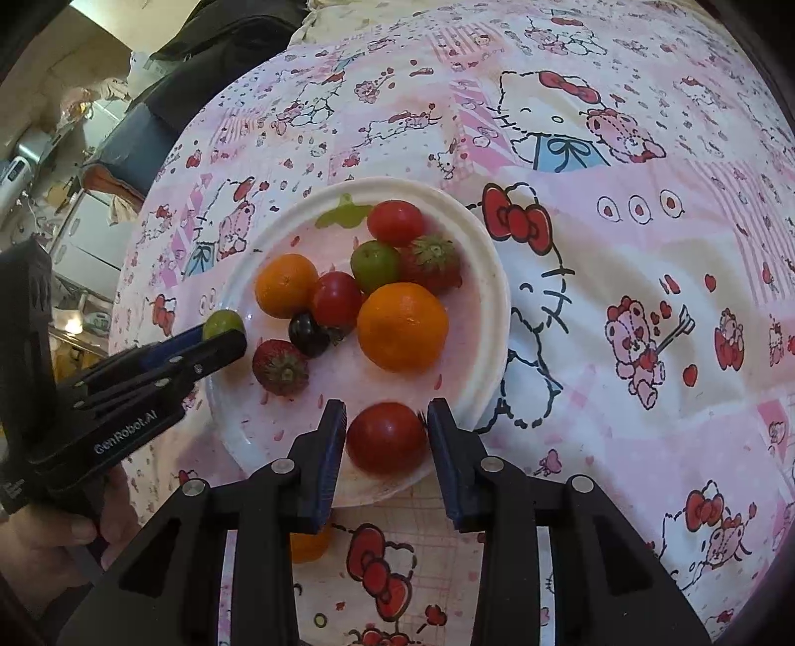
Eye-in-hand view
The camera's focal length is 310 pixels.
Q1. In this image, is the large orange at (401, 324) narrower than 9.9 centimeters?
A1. Yes

